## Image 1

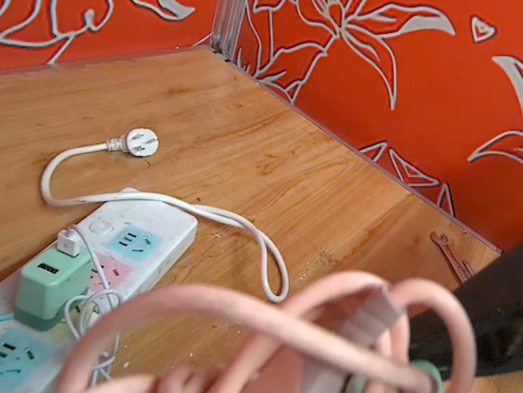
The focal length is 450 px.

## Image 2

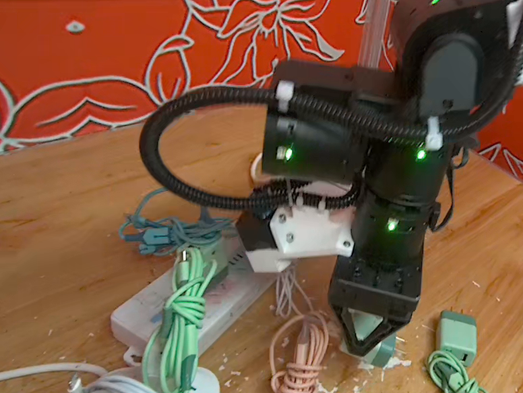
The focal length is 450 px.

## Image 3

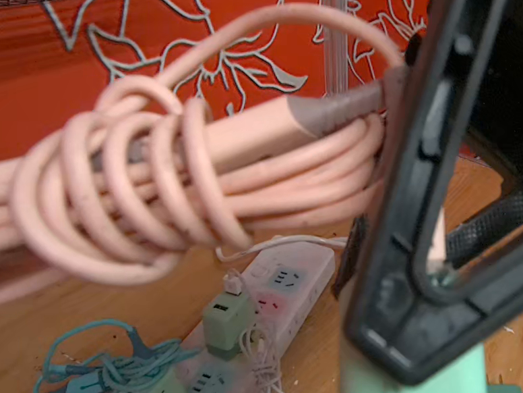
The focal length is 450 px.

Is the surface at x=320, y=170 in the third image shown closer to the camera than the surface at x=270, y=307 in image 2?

yes

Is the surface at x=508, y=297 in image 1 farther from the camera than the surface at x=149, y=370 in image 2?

no

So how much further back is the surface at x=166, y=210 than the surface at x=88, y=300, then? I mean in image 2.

4.3 in

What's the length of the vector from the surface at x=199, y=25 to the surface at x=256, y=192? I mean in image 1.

16.2 in

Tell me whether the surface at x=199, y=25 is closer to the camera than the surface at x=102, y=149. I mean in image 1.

no

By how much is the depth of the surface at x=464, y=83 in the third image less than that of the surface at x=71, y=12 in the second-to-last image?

25.2 in

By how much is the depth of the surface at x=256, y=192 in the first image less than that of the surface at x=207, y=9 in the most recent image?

5.0 in

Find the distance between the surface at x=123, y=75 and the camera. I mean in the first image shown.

29.6 in

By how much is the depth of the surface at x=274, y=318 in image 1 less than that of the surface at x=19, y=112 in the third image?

22.5 in

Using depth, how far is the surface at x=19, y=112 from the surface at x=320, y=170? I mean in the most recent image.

23.9 in

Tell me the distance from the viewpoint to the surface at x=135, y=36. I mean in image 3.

27.5 in

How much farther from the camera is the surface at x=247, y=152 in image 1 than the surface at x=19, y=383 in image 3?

7.5 in

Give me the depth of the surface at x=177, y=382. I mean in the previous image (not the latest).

13.5 in

